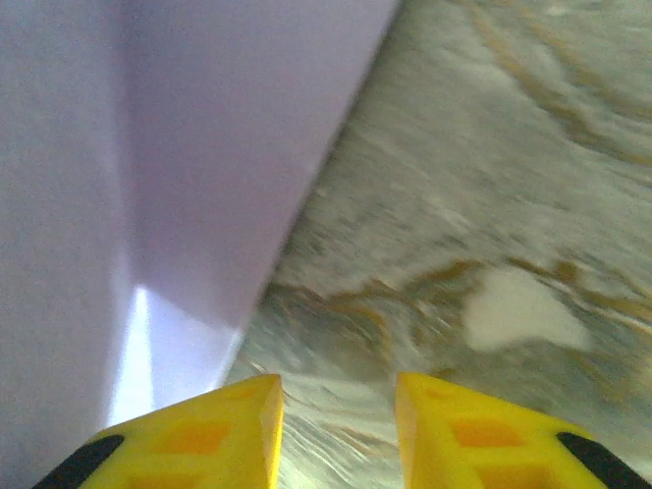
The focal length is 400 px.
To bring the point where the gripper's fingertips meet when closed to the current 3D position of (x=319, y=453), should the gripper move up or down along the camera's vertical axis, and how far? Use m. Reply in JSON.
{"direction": "down", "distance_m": 0.023}

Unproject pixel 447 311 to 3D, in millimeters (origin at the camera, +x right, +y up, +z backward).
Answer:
(25, -14, -84)

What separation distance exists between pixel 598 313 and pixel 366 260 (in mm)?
45

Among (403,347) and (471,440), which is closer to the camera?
(471,440)

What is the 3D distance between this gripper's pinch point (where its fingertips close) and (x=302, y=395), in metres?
0.019

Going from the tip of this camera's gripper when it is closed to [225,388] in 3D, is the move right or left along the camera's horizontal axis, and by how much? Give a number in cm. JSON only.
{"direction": "left", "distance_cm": 2.3}

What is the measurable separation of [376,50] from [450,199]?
0.032 meters

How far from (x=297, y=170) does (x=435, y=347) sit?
0.165 ft

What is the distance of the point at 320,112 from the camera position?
8.5 centimetres

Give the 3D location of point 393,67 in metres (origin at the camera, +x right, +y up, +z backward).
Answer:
(0.012, 0.034, -0.077)

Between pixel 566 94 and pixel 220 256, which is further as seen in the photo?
pixel 220 256

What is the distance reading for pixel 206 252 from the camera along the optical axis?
0.102 metres

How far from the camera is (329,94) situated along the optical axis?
83 mm

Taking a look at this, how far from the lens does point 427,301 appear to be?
8.6 centimetres

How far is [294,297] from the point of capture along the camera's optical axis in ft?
0.333

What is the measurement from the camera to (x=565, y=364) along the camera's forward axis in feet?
0.251

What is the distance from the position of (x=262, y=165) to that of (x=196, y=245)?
28 millimetres

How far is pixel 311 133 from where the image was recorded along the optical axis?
0.287 ft

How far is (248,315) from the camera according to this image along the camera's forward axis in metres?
0.110

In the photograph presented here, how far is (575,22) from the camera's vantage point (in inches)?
2.48

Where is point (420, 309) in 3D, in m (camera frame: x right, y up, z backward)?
(0.019, -0.014, -0.087)

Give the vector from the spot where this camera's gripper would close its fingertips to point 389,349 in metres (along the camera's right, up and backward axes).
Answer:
(0.012, 0.011, 0.000)

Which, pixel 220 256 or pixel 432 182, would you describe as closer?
pixel 432 182

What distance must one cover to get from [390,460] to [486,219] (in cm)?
6.6
